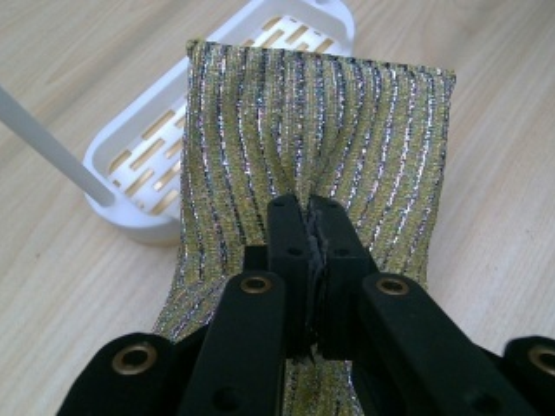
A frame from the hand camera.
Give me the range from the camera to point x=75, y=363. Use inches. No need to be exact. Its depth is about 6 inches.
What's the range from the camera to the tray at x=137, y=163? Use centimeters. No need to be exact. Depth: 19 centimeters.
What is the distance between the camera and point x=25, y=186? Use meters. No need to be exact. 0.20 meters or so.
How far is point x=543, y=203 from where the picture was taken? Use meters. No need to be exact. Roughly 0.18 meters from the viewpoint.
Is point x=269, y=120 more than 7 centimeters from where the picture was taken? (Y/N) Y
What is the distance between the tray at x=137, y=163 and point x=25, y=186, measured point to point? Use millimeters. I'd say 67 millimeters.
